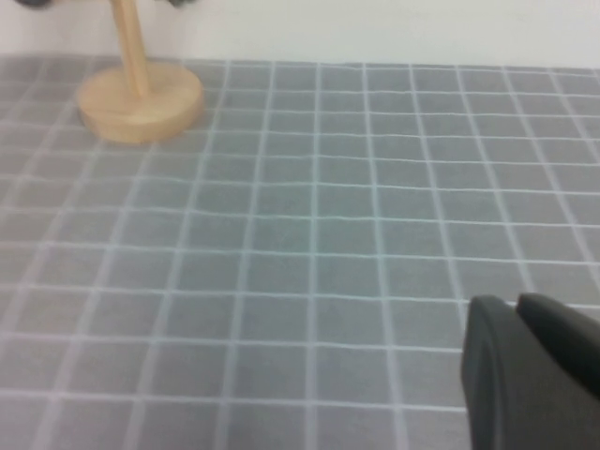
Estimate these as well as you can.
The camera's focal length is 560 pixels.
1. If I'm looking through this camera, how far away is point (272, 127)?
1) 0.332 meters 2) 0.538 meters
2
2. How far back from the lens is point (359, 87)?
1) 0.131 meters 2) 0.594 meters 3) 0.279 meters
2
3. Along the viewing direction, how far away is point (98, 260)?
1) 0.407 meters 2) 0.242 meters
1
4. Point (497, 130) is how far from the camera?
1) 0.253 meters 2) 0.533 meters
2
